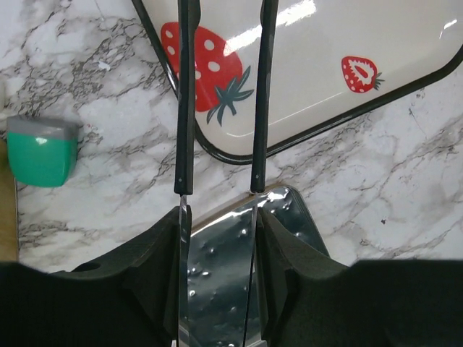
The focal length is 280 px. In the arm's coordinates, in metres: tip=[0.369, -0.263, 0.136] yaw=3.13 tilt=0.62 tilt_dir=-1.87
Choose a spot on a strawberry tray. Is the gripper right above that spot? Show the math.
Strawberry tray: at (348, 57)
Where the gripper would land: (201, 162)
Error right in the image ≈ 0.131 m
Error up in the image ≈ 0.092 m
Image right, in the arm's axes = (cos(yaw), sin(yaw)) = (cos(3.13), sin(3.13)) = (-1.000, 0.012)
Image up, in the arm's axes = (-sin(yaw), cos(yaw)) = (-0.012, -1.000)
Move = error right × image right + error up × image up = 0.131 × (-1.000, 0.012) + 0.092 × (-0.012, -1.000) = (-0.132, -0.090) m
Goal = tip + move = (0.369, -0.263) + (-0.132, -0.090) = (0.237, -0.353) m
Distance to move = √((-0.132)² + (-0.090)²) = 0.160 m
Lined up (within 0.02 m)? 0.160 ≥ 0.02, so no
